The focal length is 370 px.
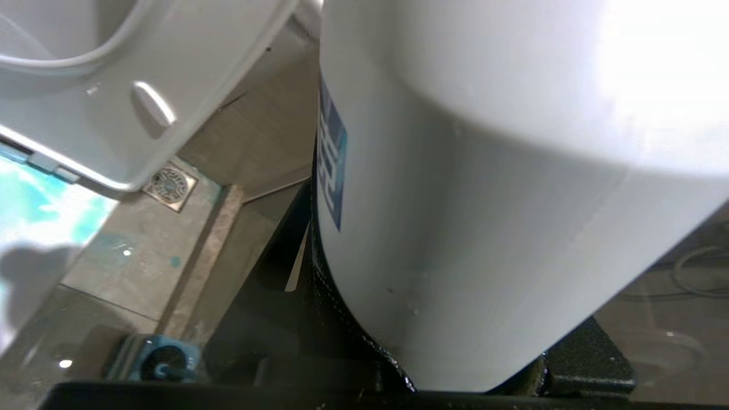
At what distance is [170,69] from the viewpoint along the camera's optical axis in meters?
0.280

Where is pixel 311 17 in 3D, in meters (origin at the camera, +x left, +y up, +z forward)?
(0.041, 0.140, 0.270)

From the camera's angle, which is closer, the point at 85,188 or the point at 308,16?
the point at 308,16

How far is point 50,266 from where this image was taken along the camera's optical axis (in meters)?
0.368

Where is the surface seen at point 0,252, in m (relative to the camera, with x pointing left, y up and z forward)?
(0.345, -0.043, 0.342)

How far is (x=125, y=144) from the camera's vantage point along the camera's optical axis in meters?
0.337

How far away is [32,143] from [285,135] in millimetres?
234

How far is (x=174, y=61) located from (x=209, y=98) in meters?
0.037

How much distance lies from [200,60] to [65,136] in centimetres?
16.4

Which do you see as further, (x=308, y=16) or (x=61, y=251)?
(x=61, y=251)

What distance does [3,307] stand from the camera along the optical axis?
33.6 centimetres

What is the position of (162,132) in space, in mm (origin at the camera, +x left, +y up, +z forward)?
(183, 66, 326)

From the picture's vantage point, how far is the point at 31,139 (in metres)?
0.331

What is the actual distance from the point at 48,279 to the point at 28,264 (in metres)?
0.023

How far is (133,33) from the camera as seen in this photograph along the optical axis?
0.259 meters

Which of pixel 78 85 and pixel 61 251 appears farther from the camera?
pixel 61 251

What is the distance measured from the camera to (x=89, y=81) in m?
0.286

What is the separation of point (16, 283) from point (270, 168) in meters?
0.279

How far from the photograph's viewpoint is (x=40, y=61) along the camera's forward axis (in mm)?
274

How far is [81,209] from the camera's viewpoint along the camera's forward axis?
1.285ft
